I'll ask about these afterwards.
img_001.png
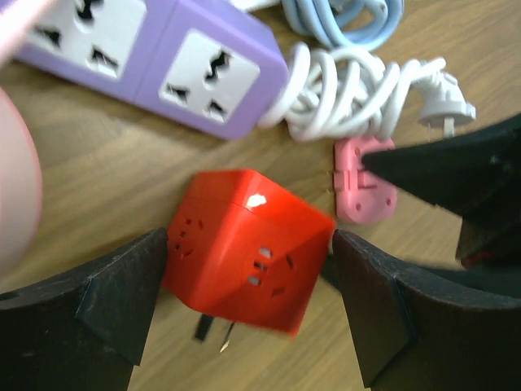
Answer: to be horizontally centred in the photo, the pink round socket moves right.
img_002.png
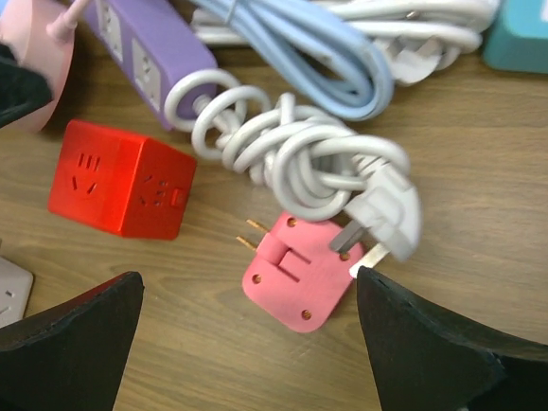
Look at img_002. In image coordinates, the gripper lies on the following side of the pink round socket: right.
